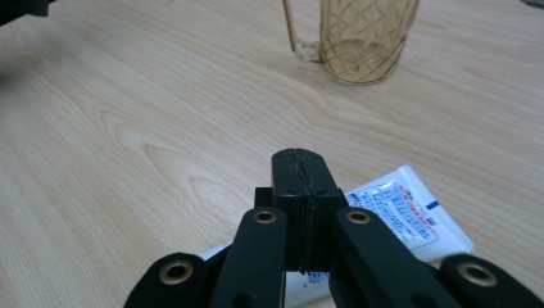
Which sits closer to the camera, pixel (350,57) or pixel (198,234), in this frame?

Pixel (198,234).

Does pixel (358,234) lie beyond 0.03 m of the camera?

Yes.

what is distance of pixel (223,289) to the camera

About 0.049 m.

Estimate the distance between the camera and pixel (103,181).

About 0.212 m.

quick q: pixel (384,268) under 0.09 m from the cam?

Yes.

